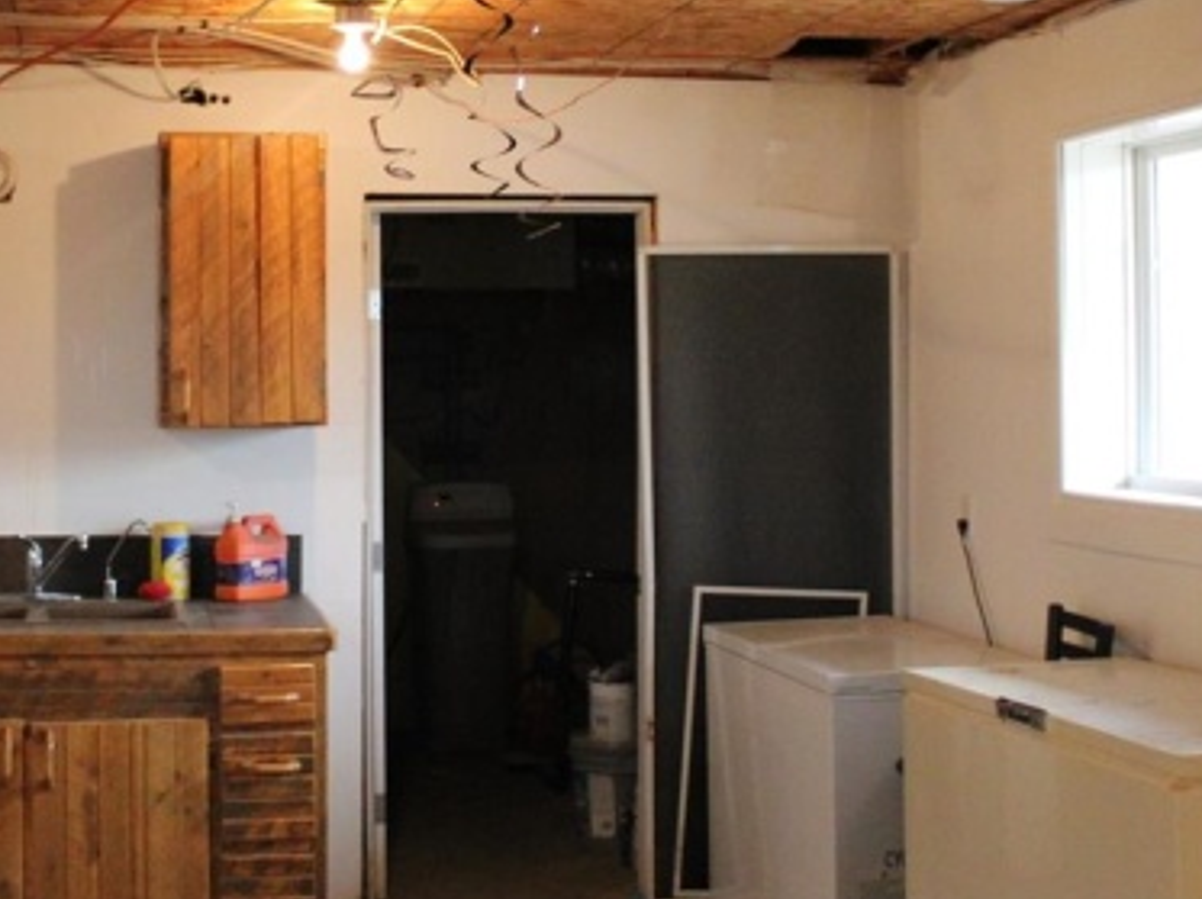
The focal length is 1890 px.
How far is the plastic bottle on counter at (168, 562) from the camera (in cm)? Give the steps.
Edge pixels: (172, 520), (171, 603)
True span ≈ 22.9 cm
Span in the image = √((172 - 171)² + (603 - 520)²) = 83 px
Depth = focal length × true span / span in the image = 1890 × 22.9 / 83 = 521.5 cm
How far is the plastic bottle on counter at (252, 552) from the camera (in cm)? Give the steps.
Edge pixels: (254, 513), (253, 602)
True span ≈ 24.8 cm
Span in the image = √((254 - 253)² + (602 - 513)²) = 89 px
Depth = focal length × true span / span in the image = 1890 × 24.8 / 89 = 526.7 cm
